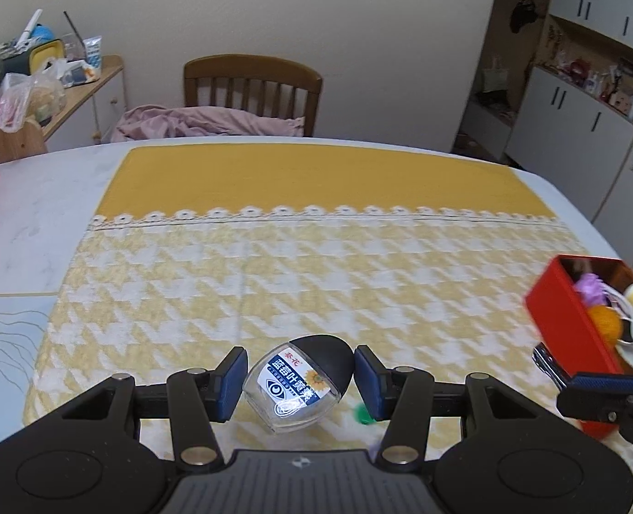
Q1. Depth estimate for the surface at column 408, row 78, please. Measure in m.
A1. 1.098

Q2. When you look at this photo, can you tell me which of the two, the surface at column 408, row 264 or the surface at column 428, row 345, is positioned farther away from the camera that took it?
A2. surface at column 408, row 264

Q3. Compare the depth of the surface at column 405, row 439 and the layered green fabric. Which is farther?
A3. no layered green fabric visible

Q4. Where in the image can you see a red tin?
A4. column 565, row 306

